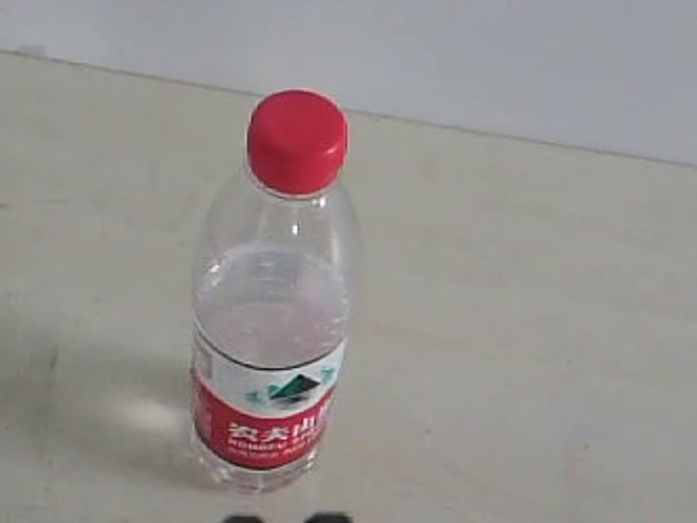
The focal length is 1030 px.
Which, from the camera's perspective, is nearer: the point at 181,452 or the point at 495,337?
the point at 181,452

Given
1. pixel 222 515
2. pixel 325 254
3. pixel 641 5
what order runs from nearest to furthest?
1. pixel 325 254
2. pixel 222 515
3. pixel 641 5

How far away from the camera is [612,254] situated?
0.621m

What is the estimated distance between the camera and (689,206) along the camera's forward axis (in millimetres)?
652

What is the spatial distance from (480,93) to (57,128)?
0.845 ft

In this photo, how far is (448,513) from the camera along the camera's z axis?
507mm

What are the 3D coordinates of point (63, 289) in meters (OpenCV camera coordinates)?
(-0.156, 0.015, 0.558)

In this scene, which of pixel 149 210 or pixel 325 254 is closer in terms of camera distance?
pixel 325 254

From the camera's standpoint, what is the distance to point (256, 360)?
0.395 meters

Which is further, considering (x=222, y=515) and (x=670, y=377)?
(x=670, y=377)

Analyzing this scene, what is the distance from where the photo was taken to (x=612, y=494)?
525mm

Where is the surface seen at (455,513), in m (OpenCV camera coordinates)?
(0.053, 0.125, 0.508)

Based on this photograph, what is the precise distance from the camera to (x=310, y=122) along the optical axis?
328 mm

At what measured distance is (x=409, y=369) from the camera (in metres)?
0.554

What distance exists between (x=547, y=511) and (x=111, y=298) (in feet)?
0.836

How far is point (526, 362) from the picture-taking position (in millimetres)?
567

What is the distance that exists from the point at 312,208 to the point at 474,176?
31.4cm

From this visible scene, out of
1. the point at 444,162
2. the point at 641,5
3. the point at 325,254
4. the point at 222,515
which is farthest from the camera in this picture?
the point at 444,162

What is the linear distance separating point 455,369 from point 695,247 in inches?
7.05

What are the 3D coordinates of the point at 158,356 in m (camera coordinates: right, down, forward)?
(-0.101, 0.050, 0.540)

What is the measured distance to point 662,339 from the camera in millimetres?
587

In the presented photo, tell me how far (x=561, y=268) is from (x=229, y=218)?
0.296 metres

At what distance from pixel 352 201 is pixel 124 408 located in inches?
7.53
